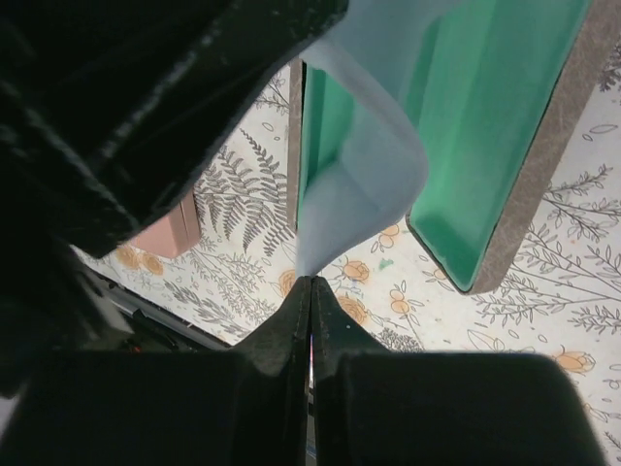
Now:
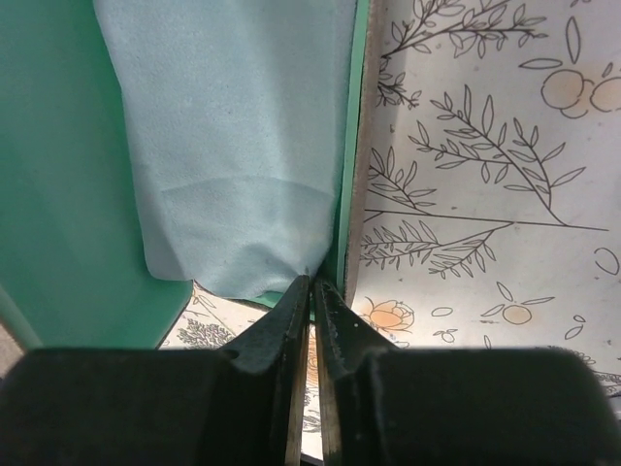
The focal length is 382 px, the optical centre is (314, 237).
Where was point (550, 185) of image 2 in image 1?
out of view
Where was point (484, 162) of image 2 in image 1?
out of view
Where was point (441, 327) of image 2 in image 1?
[613, 377]
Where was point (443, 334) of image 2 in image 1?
[612, 382]
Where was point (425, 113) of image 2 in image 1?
out of view
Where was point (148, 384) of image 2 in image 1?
on the gripper
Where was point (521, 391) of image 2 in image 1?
on the gripper
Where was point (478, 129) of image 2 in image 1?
out of view
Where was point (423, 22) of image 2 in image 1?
out of view
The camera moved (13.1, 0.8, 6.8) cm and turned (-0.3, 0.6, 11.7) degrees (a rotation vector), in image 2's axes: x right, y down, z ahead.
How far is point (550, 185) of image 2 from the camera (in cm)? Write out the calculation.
Match in image 1: out of view, so can't triangulate
Depth ≈ 10.5 cm
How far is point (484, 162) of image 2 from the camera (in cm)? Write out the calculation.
Match in image 1: out of view, so can't triangulate
Depth ≈ 10.8 cm
